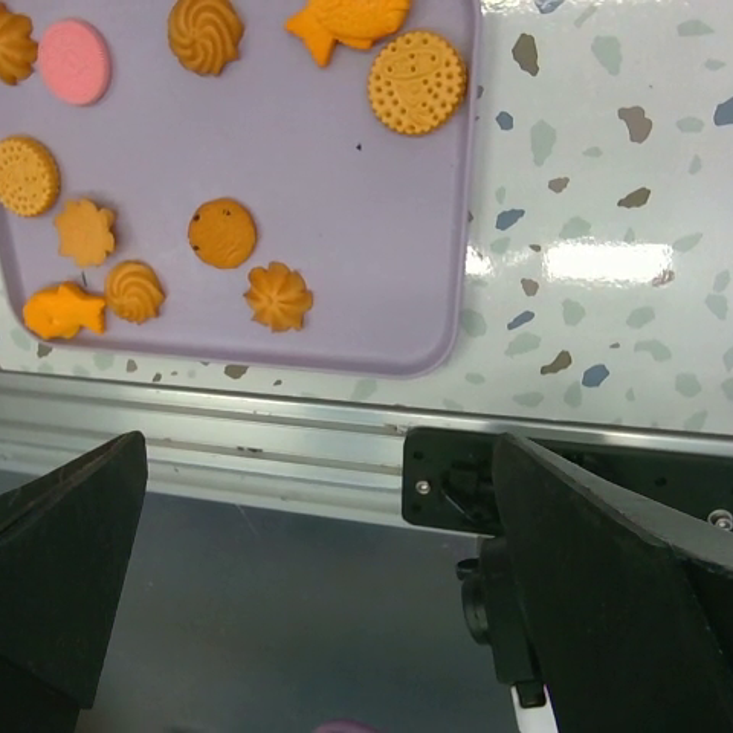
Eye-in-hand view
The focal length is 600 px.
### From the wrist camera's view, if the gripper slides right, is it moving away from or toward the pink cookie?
Away from.

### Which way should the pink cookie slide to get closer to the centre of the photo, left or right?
Right.

